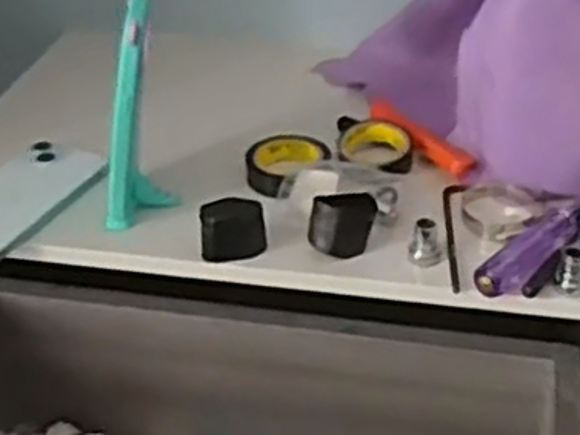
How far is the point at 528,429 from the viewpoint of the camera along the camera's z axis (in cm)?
72.0

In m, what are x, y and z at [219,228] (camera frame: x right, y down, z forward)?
(-0.046, 0.007, 0.651)

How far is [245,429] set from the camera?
2.484 feet

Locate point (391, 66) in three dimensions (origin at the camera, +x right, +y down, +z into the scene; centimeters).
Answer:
(9.2, -13.6, 87.8)

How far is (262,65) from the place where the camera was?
92.9 centimetres

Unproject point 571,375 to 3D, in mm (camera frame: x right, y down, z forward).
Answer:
(188, 106, 652)

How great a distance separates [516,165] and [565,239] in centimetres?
7.0

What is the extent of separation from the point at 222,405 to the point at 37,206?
202 millimetres

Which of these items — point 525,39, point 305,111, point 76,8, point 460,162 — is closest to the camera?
point 525,39

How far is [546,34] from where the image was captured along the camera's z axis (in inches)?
25.07

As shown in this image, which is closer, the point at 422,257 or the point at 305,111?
the point at 422,257

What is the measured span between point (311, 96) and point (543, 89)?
25.6 centimetres

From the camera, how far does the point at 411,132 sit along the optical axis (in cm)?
74.8

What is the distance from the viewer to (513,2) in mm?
651

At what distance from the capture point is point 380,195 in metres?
0.70

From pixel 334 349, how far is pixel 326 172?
0.13m

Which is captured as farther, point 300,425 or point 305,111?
point 305,111

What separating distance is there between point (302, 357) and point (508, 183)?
0.645 ft

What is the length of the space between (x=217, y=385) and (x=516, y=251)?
0.25 meters

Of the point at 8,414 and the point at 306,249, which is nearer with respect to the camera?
the point at 306,249

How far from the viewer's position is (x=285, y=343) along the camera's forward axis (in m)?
0.72

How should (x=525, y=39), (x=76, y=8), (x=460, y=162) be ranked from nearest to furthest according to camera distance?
1. (x=525, y=39)
2. (x=460, y=162)
3. (x=76, y=8)

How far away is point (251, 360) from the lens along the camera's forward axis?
0.73 m
